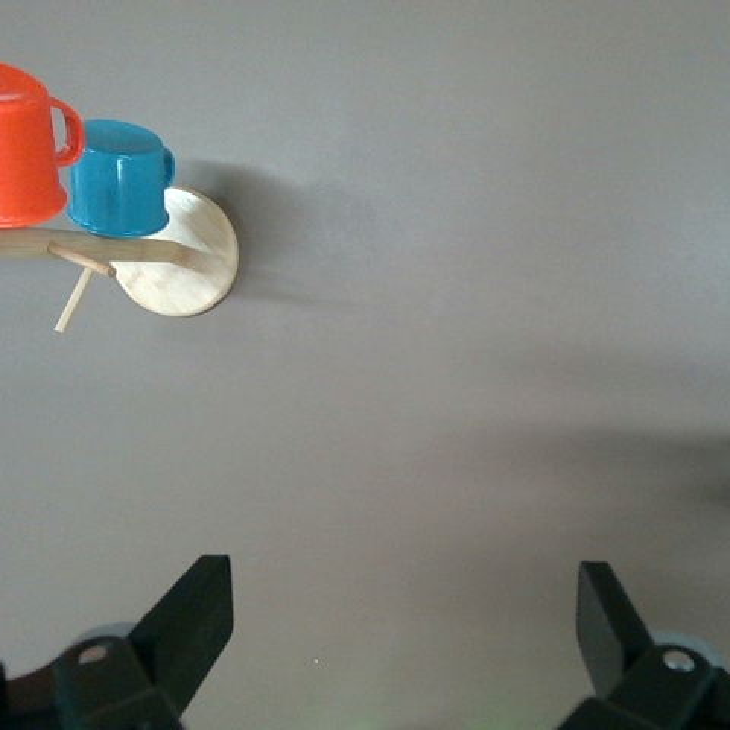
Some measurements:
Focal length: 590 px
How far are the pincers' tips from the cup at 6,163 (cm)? approximately 33.4cm
